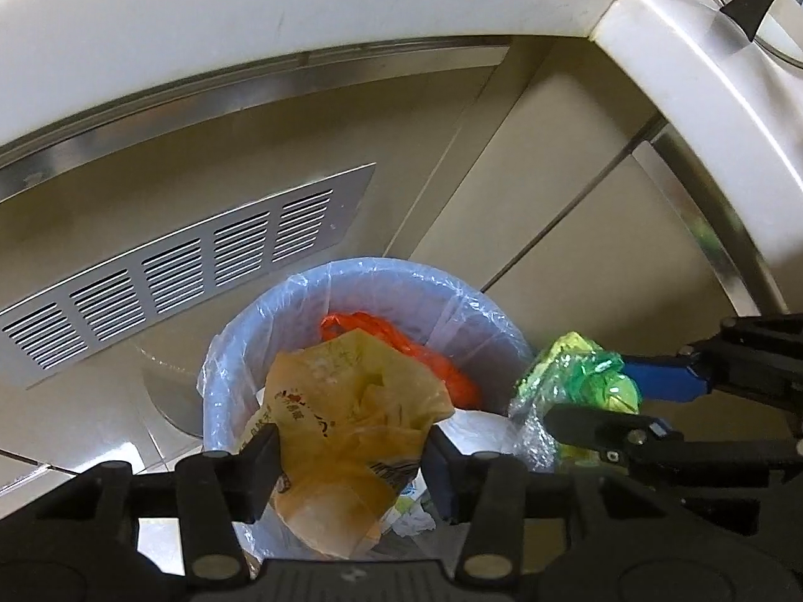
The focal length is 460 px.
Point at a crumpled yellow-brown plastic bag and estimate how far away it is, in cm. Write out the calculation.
Position in the image: (353, 419)
Opposite edges: (263, 395), (409, 480)
Size in the image = √((409 - 263)² + (480 - 395)²) = 169 px
True size ≈ 5.6 cm
Distance from the camera = focal length · true size / size in the image = 460 · 5.6 / 169 = 15.2 cm
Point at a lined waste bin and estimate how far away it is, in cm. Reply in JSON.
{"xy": [265, 326], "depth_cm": 30.1}
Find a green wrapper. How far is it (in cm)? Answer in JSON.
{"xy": [582, 369], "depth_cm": 17.2}
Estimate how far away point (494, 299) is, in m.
0.358
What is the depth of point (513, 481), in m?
0.089
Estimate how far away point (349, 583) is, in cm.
5.8
